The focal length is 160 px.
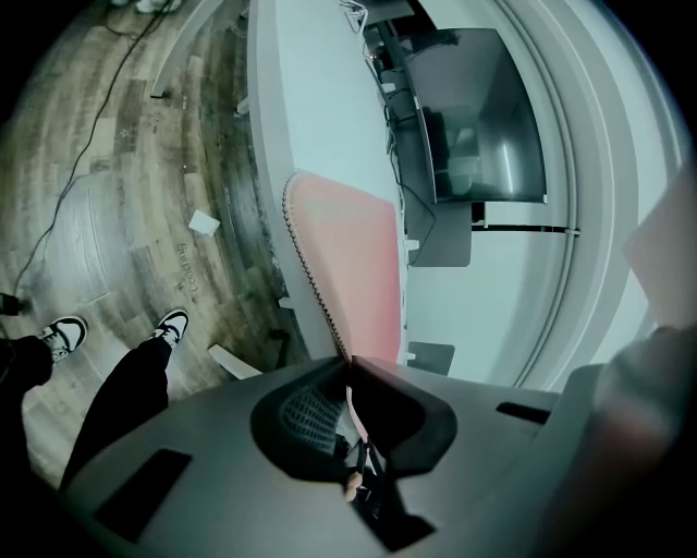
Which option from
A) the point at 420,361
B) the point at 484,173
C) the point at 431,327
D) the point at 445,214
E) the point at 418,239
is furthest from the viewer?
the point at 431,327

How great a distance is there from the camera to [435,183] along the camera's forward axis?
414 millimetres

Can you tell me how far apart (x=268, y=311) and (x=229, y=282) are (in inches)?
11.97

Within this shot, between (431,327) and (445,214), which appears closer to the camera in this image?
(445,214)

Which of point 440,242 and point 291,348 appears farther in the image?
point 291,348

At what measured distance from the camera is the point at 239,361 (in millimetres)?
549

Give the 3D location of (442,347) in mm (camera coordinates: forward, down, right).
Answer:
(748, 363, 485)

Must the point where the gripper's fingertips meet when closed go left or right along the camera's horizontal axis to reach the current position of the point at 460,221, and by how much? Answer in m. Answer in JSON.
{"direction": "right", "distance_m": 0.399}

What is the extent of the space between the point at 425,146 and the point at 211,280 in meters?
0.970

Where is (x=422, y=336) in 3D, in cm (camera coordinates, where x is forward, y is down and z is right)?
(106.4, 41.6, 51.4)

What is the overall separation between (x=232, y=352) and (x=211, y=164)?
944 mm

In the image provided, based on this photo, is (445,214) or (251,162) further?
(251,162)

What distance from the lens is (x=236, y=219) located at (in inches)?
28.87

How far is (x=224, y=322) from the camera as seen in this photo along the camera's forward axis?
2.256 ft

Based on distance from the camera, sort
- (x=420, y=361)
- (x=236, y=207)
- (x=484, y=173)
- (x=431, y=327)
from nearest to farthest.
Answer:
(x=484, y=173) < (x=236, y=207) < (x=420, y=361) < (x=431, y=327)

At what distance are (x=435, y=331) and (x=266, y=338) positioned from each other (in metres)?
1.093

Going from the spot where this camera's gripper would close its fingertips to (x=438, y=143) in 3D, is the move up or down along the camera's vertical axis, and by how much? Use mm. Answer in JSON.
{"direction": "up", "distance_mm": 435}

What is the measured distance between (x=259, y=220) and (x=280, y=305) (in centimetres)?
53.7

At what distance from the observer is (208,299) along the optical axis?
2.027 ft

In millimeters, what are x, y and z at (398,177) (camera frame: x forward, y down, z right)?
(540, -366, 182)

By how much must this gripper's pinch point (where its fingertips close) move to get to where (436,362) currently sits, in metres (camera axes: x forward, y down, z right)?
(0.673, 0.415, 0.471)

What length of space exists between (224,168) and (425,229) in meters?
0.981

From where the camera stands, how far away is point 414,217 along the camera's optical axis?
58.1 centimetres

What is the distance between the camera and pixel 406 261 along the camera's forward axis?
653 millimetres

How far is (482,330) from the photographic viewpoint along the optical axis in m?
0.892

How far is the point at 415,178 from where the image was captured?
0.527 metres

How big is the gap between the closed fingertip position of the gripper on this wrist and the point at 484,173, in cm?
55.5
